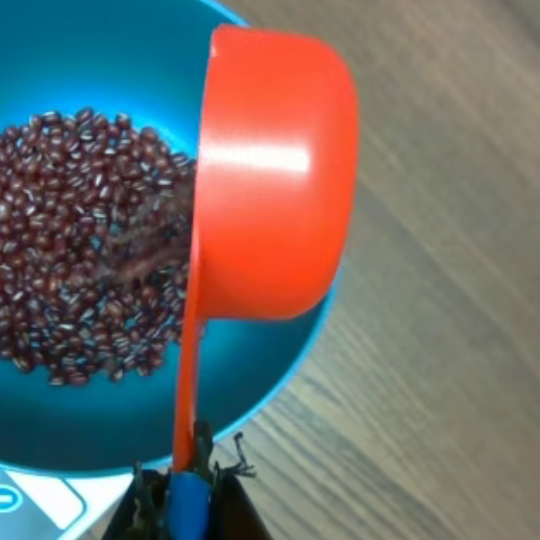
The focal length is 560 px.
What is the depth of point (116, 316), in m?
0.228
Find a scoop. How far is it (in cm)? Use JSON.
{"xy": [280, 107], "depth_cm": 10.3}
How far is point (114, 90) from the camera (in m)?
0.232
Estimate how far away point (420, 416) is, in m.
0.294
